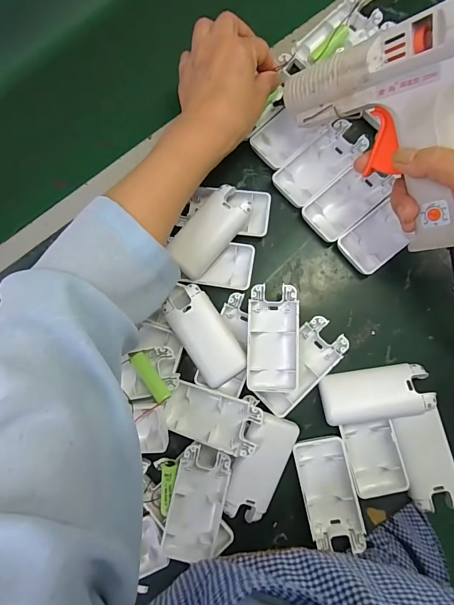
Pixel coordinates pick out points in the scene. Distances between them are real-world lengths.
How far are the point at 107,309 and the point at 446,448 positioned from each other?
309 millimetres

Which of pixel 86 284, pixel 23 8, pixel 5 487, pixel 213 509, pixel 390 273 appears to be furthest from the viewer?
pixel 23 8

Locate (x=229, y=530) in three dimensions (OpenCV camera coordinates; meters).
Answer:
(0.002, 0.203, 0.324)

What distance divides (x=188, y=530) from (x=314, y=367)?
18.2 cm

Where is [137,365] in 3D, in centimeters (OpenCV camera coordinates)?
(-8.1, 5.7, 32.4)

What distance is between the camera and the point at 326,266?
1.164 feet

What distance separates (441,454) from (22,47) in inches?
25.35

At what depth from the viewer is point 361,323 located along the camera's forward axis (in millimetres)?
347

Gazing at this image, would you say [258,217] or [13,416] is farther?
[258,217]

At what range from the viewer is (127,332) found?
9.83 inches

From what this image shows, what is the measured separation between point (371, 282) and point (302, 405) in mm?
137

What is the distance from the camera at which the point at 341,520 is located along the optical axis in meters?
0.33

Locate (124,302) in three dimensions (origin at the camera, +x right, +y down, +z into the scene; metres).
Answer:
(-0.073, 0.000, 0.253)

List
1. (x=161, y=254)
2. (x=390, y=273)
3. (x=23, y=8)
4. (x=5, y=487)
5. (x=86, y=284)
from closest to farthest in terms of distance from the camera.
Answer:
(x=5, y=487) < (x=86, y=284) < (x=161, y=254) < (x=390, y=273) < (x=23, y=8)

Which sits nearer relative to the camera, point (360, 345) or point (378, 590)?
point (378, 590)

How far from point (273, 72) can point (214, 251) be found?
0.18 metres

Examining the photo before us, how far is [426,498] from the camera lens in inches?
12.22

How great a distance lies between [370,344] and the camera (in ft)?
1.13

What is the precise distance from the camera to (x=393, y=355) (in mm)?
342

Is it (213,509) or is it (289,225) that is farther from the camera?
(289,225)

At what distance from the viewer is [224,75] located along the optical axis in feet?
0.97

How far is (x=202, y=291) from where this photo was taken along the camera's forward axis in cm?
34.2

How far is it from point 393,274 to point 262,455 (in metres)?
0.21
